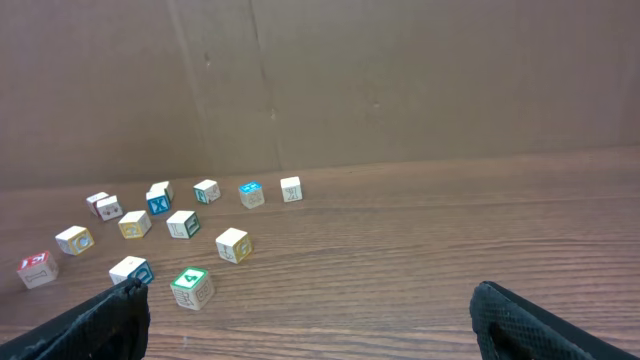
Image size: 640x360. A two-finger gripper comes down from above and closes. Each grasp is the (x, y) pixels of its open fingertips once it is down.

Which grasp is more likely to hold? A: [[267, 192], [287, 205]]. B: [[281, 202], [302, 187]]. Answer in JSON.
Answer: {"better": "B", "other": "slips"}

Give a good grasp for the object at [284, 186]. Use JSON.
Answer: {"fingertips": [[276, 196], [309, 192]]}

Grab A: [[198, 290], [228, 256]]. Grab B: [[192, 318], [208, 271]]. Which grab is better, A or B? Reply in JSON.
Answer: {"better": "B", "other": "finger_hits_object"}

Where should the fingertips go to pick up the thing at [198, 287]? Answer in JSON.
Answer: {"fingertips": [[179, 316], [213, 275]]}

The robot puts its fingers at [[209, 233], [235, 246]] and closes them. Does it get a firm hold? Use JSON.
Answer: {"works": false, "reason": "finger_hits_object"}

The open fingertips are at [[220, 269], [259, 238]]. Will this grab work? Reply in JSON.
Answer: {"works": true}

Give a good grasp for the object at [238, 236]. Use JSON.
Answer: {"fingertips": [[204, 257], [265, 252]]}

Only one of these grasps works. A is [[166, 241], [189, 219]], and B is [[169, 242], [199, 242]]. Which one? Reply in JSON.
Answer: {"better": "A", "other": "misses"}

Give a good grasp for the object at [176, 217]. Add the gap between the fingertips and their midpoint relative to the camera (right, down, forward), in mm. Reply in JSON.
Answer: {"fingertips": [[164, 237], [206, 221]], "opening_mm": 62, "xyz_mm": [-195, 75, 481]}

